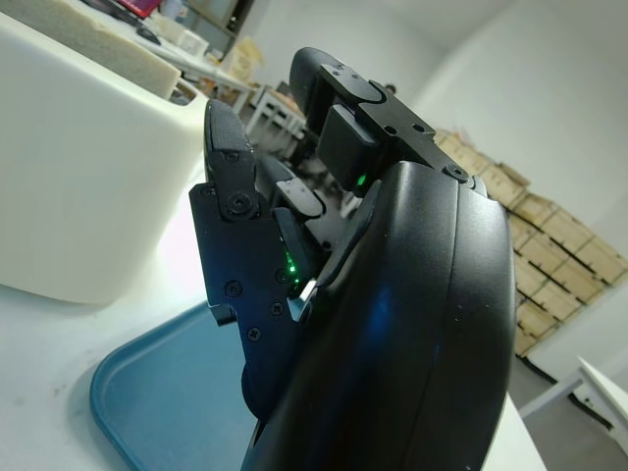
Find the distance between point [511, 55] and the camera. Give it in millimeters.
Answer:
The depth is 2968 millimeters.
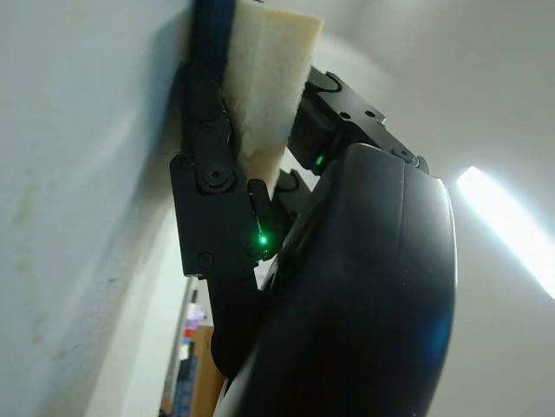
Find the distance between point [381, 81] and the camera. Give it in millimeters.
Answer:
The depth is 3574 millimeters.
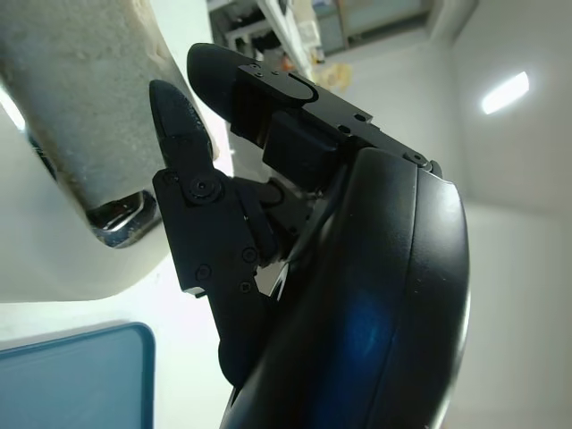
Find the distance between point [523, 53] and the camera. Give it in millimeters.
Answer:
The depth is 3095 millimeters.
